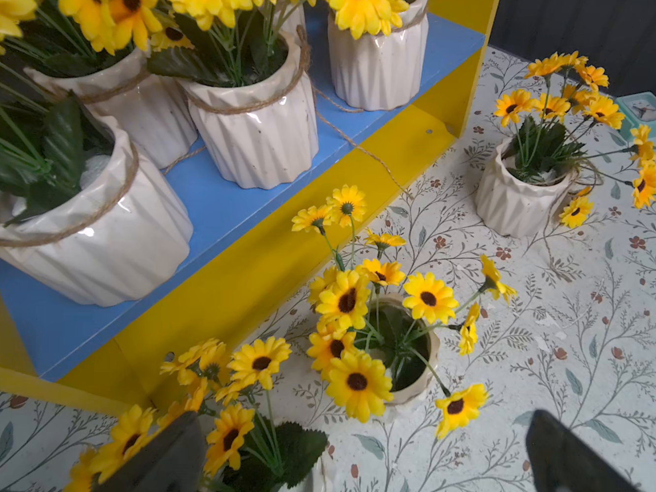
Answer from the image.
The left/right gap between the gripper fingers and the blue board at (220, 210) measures 0.111 m to the left.
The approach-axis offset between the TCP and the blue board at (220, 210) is 0.178 m.
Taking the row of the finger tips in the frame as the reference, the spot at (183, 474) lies below it.
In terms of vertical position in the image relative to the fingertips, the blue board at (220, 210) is further up.
